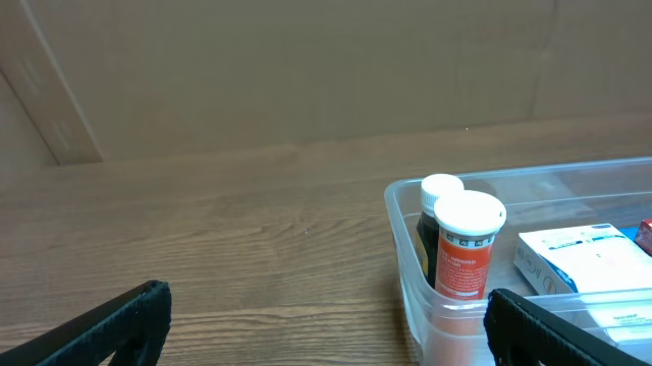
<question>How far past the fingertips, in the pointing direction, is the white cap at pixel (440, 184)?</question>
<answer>13.8cm in the pointing direction.</answer>
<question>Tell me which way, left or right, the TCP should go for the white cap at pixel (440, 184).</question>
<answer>From what I can see, right.</answer>
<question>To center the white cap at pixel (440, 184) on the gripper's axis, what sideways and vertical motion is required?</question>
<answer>Move the gripper 8.0cm to the right and 3.1cm down.</answer>
